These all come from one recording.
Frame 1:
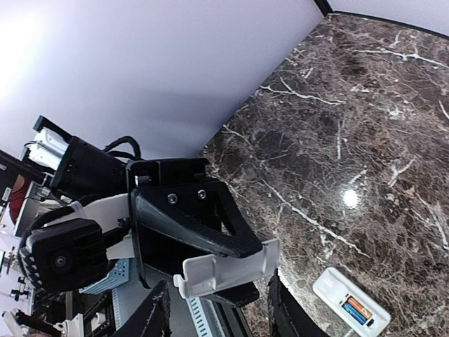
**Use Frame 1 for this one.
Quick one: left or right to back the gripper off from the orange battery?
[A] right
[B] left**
B

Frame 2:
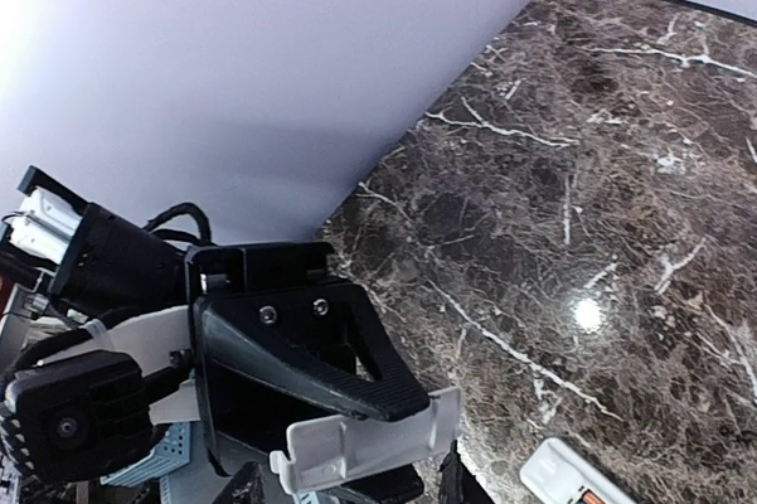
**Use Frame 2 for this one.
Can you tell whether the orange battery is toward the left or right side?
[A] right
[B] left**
A

